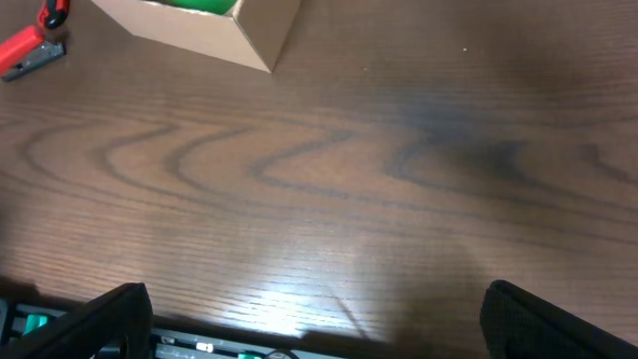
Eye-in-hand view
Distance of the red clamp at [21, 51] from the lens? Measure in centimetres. about 41.7 centimetres
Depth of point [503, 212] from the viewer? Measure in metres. about 0.310 metres
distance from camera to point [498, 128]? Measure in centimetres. about 32.3 centimetres
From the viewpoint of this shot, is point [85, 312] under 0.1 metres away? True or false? true
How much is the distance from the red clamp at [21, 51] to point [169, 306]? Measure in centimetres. about 36.1 centimetres
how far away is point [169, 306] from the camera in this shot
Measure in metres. about 0.350 metres
